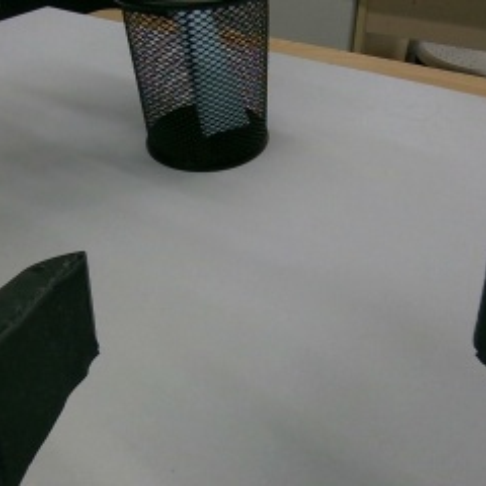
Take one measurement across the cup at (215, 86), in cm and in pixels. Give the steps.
Actual size ≈ 7.5 cm
Endpoints: (138, 86), (266, 86)
Apparent size = 266 − 138 = 128 px
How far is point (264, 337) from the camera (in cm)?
18.3
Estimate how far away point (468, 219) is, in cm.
23.4
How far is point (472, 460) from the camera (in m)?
0.144
